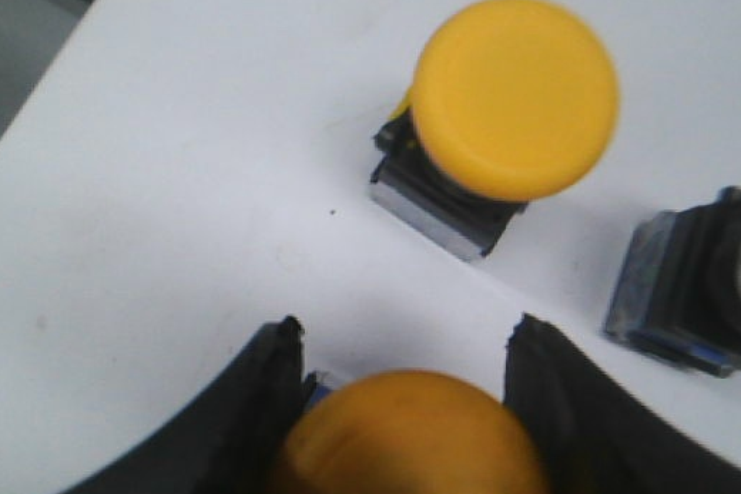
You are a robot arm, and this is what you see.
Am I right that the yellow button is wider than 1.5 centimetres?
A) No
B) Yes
B)
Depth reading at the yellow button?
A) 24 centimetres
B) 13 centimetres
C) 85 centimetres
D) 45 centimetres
B)
